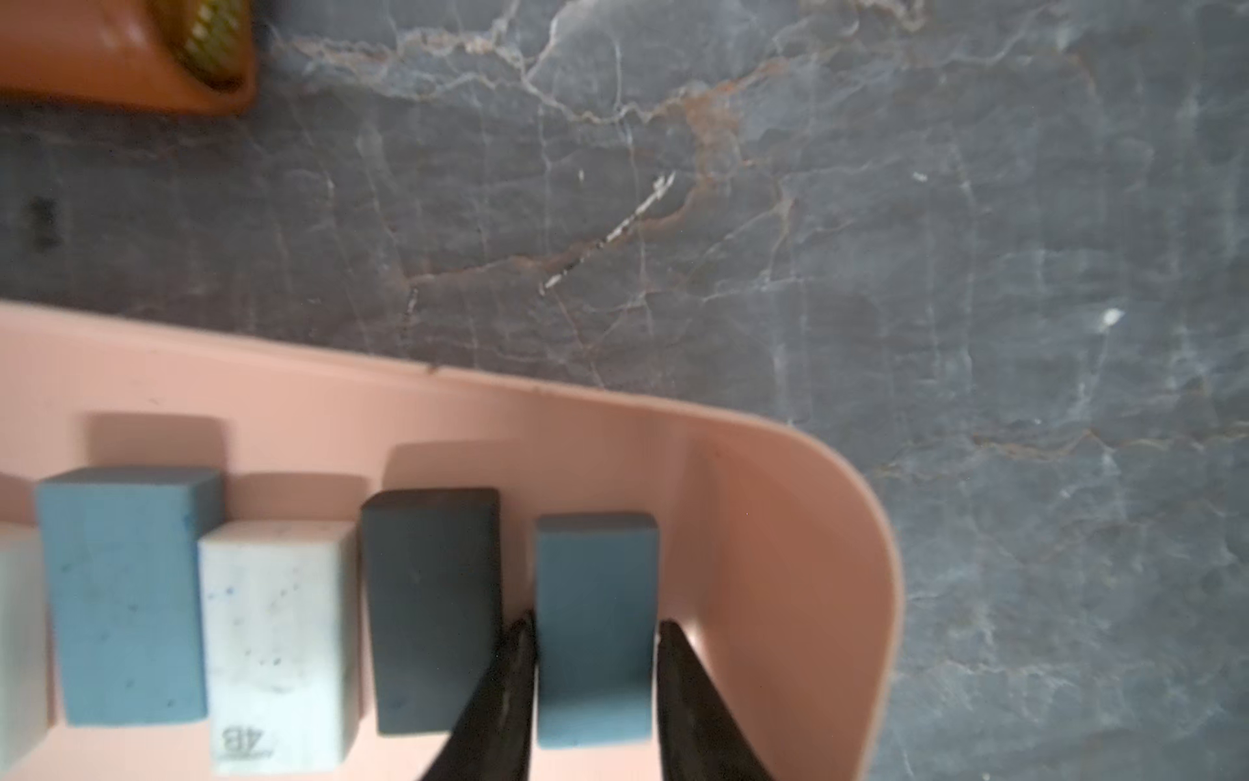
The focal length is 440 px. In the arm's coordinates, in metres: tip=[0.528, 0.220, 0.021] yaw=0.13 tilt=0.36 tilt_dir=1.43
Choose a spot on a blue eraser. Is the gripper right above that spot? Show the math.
Blue eraser: at (596, 600)
Spot straight below the gripper: (605, 641)
Offset right in the image ≈ -0.003 m
Offset up in the image ≈ 0.013 m
Image right, in the arm's axes = (cos(yaw), sin(yaw)) = (cos(0.13), sin(0.13)) = (0.992, 0.130)
Image up, in the arm's axes = (-sin(yaw), cos(yaw)) = (-0.130, 0.992)
Move = offset right × image right + offset up × image up = -0.003 × (0.992, 0.130) + 0.013 × (-0.130, 0.992) = (-0.005, 0.013) m
New position = tip + move = (0.528, 0.220) + (-0.005, 0.013) = (0.523, 0.233) m
Length of the move = √((-0.005)² + 0.013²) = 0.014 m
Lined up (within 0.02 m)? 0.014 < 0.02, so yes
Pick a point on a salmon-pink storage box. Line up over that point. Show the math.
Salmon-pink storage box: at (322, 427)
Spot straight below the gripper: (605, 641)
Offset right in the image ≈ -0.059 m
Offset up in the image ≈ 0.044 m
Image right, in the arm's axes = (cos(yaw), sin(yaw)) = (cos(0.13), sin(0.13)) = (0.992, 0.130)
Image up, in the arm's axes = (-sin(yaw), cos(yaw)) = (-0.130, 0.992)
Move = offset right × image right + offset up × image up = -0.059 × (0.992, 0.130) + 0.044 × (-0.130, 0.992) = (-0.064, 0.036) m
New position = tip + move = (0.528, 0.220) + (-0.064, 0.036) = (0.464, 0.256) m
Length of the move = √((-0.064)² + 0.036²) = 0.073 m
Lined up before the move (within 0.02 m)? 0.073 ≥ 0.02, so no
